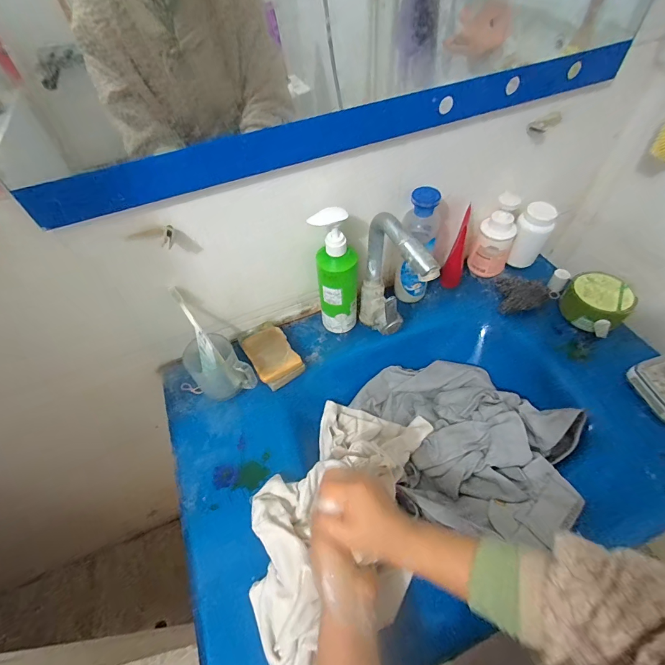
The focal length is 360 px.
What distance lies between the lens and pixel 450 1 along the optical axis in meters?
0.839

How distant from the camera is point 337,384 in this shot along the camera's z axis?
64.9 centimetres

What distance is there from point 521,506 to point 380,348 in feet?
1.082

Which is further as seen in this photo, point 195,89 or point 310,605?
point 195,89

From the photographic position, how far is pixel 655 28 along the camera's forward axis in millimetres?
490

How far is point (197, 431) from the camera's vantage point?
0.563 metres

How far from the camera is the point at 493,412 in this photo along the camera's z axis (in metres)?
0.581

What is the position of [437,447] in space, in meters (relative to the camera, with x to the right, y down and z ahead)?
(0.170, 0.186, 0.575)

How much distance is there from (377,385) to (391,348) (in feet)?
0.248

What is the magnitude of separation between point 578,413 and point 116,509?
958mm

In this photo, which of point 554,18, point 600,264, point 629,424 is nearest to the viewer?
point 629,424

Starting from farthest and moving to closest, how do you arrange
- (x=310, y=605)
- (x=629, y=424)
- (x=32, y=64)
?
(x=32, y=64) → (x=629, y=424) → (x=310, y=605)

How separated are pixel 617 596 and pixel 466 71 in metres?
1.012

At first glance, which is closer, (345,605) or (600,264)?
(345,605)

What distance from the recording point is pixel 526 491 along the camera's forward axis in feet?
1.563

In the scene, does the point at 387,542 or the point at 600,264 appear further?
the point at 600,264

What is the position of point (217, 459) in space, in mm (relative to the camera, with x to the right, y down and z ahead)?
(-172, 190, 533)

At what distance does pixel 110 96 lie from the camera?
0.764 m

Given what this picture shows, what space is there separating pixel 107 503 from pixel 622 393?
41.02 inches

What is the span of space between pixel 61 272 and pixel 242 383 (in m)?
0.434

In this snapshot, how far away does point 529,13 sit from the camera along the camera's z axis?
0.660 meters

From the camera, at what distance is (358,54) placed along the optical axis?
123.3 cm

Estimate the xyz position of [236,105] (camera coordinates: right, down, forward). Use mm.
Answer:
(-233, -550, 862)
